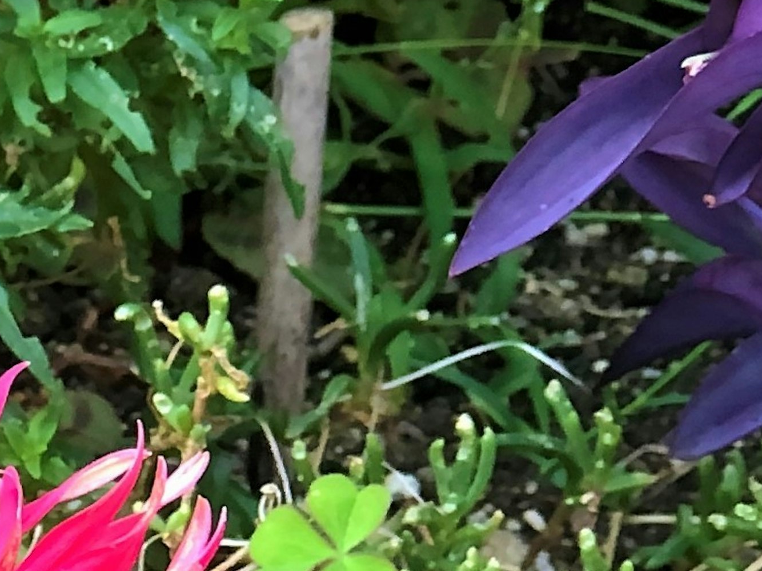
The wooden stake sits 69.5cm from the camera.
